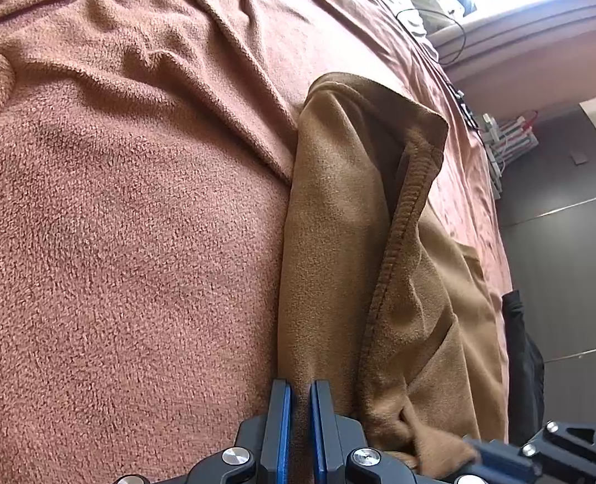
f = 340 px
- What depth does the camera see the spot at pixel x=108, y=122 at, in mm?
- 97 millimeters.
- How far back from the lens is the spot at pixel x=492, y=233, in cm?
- 65 centimeters.
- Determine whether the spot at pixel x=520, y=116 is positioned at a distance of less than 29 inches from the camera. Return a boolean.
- False
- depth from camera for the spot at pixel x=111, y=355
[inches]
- 3 inches.
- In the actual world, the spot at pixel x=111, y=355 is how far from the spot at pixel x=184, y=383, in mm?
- 25 millimeters.
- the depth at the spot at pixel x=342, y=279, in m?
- 0.14 meters.
